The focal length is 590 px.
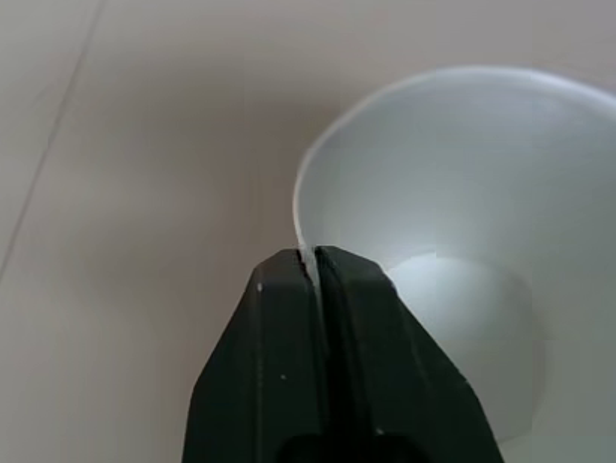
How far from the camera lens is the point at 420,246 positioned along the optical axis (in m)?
0.151

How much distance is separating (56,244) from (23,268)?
15 millimetres

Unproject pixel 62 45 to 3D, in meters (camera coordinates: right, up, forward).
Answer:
(-0.100, 0.076, 0.231)

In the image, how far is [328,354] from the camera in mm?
73

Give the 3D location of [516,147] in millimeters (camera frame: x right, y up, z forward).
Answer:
(39, 16, 115)

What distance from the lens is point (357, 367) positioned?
0.066 meters

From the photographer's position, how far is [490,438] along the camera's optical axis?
0.063 meters

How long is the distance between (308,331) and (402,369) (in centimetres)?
1.1

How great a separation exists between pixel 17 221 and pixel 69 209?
2.2 cm

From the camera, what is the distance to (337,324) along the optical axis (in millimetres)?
73

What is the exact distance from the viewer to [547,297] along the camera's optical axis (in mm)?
146

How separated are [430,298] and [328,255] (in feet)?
0.244

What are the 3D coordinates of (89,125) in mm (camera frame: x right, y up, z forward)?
(-84, 41, 218)

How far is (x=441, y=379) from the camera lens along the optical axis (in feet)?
0.217

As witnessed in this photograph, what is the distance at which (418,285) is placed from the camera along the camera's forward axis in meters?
0.154

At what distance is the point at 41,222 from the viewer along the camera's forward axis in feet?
0.687

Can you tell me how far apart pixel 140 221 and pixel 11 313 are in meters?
0.058

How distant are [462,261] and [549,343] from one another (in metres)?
0.028
